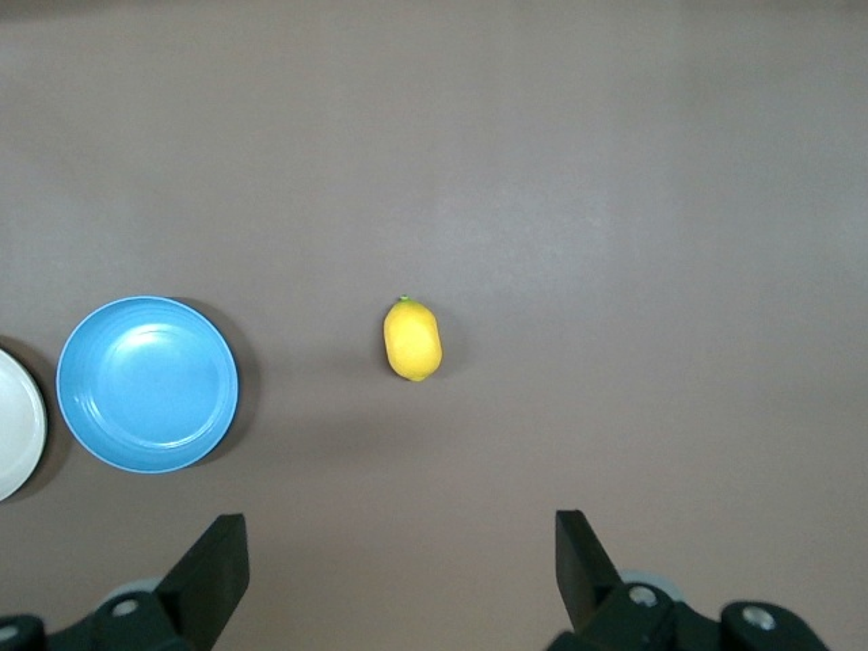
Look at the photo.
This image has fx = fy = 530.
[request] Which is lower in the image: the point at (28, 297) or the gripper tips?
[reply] the gripper tips
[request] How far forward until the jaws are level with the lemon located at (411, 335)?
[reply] 14.9 in
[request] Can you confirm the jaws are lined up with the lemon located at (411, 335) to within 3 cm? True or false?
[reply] true
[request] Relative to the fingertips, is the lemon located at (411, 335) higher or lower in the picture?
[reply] higher
